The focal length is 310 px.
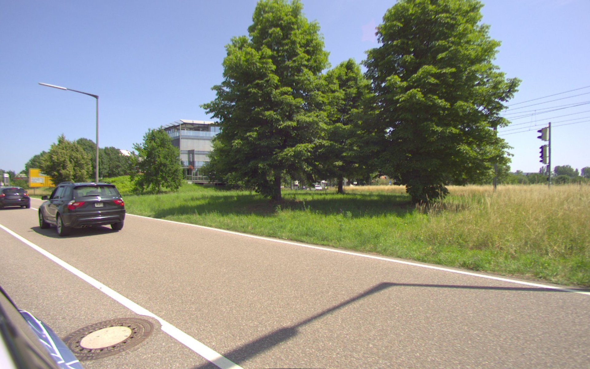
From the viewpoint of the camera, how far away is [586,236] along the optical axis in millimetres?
6180

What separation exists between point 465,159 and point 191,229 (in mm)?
10756

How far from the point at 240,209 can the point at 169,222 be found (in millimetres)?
4311

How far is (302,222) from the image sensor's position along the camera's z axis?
10.6 metres

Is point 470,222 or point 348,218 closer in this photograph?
point 470,222

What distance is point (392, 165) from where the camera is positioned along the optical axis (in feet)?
42.8

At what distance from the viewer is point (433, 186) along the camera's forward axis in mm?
14207

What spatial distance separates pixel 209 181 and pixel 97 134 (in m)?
46.0

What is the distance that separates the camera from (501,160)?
1322cm

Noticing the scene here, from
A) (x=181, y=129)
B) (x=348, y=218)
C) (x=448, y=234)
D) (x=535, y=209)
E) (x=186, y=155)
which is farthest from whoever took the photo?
(x=181, y=129)

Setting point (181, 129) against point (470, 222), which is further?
point (181, 129)

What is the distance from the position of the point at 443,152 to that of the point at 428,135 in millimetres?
2005

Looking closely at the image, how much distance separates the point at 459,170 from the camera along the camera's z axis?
13.7 meters

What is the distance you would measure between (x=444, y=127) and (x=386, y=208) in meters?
4.37

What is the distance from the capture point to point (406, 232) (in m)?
9.03

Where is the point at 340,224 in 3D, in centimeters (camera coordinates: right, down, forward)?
(164, 130, 994)

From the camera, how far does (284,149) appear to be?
608 inches

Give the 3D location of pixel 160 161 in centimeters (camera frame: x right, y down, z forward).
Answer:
(-1828, -295, 4308)

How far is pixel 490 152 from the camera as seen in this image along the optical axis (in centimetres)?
1177

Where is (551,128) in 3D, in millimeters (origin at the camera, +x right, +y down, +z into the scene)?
(15775, -3202, 18512)

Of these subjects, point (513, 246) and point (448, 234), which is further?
point (448, 234)

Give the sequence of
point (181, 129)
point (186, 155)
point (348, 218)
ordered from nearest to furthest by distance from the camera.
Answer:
point (348, 218)
point (186, 155)
point (181, 129)

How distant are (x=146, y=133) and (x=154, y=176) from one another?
6.68 meters
